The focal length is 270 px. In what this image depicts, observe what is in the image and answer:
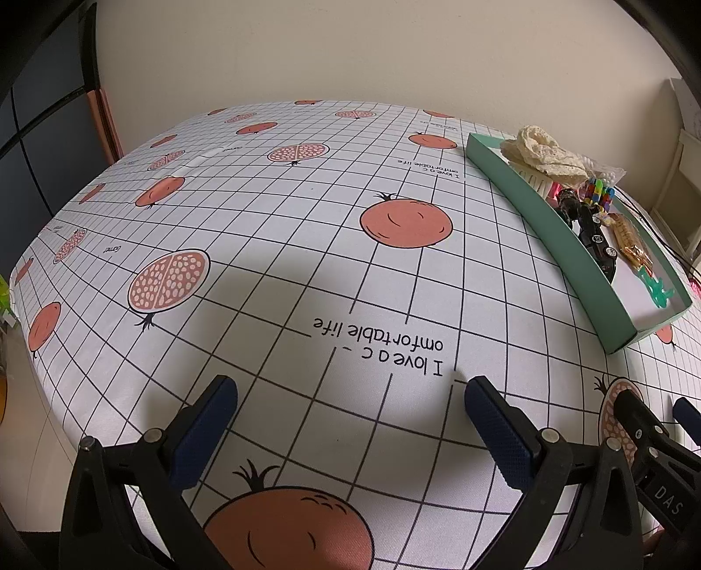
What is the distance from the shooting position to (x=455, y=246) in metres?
0.174

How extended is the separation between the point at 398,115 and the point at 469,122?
0.149 m

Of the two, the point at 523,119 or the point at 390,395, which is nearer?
the point at 390,395

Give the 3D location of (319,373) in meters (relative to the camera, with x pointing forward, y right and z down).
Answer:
(0.120, -0.014, 0.033)

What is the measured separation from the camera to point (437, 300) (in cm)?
14.6

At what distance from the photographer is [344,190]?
0.217 meters

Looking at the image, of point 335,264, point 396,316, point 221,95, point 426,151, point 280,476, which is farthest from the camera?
point 221,95

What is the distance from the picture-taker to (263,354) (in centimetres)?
12.6

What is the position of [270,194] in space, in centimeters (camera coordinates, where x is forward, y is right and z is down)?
(21.8, -7.0, -9.4)

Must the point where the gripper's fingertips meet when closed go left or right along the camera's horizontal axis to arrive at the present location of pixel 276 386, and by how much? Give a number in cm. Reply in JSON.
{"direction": "left", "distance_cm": 3.3}

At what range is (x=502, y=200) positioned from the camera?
21.9cm

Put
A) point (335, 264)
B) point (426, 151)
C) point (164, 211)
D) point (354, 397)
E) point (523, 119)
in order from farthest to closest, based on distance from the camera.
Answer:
1. point (523, 119)
2. point (426, 151)
3. point (164, 211)
4. point (335, 264)
5. point (354, 397)

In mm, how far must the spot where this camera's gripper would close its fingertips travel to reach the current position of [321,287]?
49

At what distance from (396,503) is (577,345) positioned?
14.1 centimetres

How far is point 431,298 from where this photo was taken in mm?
146

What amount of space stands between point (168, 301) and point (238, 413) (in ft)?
0.303

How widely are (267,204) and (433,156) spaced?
0.204 m

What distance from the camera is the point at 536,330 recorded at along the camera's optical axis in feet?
0.431

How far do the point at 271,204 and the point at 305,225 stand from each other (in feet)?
0.148

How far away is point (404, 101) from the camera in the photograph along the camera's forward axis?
469 millimetres

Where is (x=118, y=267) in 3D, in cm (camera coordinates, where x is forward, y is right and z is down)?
(16.9, -19.9, -2.9)

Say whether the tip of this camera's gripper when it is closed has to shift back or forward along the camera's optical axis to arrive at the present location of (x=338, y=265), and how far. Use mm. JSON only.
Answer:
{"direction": "forward", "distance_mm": 32}

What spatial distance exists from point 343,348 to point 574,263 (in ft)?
0.580

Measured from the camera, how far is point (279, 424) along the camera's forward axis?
0.105m

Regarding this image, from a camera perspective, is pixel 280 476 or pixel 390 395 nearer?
pixel 280 476

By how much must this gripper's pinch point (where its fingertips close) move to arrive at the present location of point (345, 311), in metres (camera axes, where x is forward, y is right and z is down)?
(0.011, -0.002, -0.029)

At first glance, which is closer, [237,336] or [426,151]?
[237,336]
